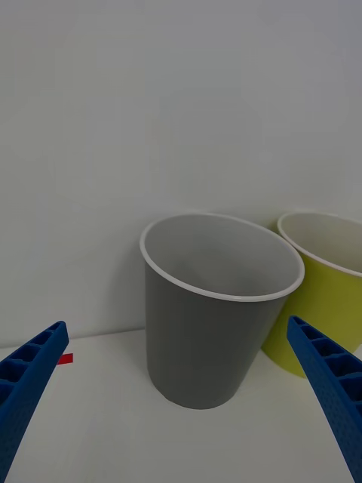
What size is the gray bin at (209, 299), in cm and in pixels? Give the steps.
Actual span ≈ 27.0 cm
Edge pixels: (219, 215), (230, 396)
Span in pixels = √((230 − 219)² + (396 − 215)²) = 181 px
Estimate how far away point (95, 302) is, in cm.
48.5
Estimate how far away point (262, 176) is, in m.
0.469
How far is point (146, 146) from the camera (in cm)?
38.9
